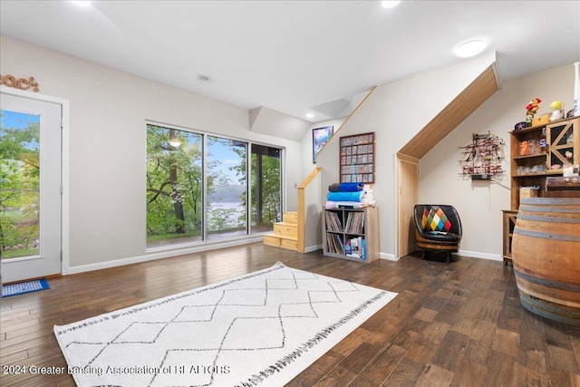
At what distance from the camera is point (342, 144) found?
4.56m

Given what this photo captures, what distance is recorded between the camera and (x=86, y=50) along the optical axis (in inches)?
129

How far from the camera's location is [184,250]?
452 cm

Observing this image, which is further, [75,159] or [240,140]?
[240,140]

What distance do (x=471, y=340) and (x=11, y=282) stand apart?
175 inches

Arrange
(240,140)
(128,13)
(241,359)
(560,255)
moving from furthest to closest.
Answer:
(240,140)
(128,13)
(560,255)
(241,359)

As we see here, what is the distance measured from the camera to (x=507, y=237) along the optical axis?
360 centimetres

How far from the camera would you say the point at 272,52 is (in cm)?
329

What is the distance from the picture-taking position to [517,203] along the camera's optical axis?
3768 mm

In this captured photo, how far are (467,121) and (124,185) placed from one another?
5.14 m

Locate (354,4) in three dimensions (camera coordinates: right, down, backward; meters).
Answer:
(0.58, -1.69, -2.48)

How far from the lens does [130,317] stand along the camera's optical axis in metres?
2.17

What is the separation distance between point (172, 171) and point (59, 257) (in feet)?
6.12

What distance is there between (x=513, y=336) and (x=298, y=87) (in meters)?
3.89

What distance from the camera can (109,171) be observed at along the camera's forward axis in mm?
3730

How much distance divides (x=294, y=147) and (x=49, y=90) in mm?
4454

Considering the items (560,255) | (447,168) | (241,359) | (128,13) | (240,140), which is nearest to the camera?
(241,359)

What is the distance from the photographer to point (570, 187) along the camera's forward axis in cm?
210

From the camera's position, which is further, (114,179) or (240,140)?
(240,140)

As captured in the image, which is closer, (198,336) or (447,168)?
(198,336)

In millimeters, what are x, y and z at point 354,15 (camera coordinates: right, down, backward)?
(617, -1691, -2629)

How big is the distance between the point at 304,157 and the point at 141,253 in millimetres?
4063

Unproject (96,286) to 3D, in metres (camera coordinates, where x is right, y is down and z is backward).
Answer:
(-2.05, 0.99, -2.92)
